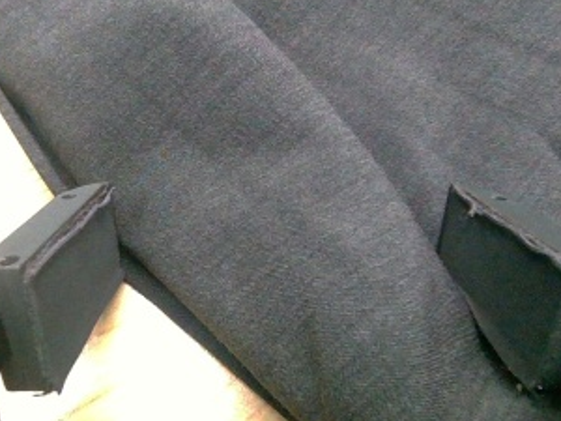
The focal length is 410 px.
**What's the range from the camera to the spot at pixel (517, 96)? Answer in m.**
About 0.140 meters.

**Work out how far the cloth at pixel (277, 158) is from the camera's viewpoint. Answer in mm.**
About 99 millimeters.

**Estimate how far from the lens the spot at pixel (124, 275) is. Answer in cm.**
About 9.8 centimeters.

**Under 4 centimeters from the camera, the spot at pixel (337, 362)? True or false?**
False.

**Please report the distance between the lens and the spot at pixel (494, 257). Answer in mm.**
About 83 millimeters.

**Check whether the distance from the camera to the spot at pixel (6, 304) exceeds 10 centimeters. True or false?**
False.

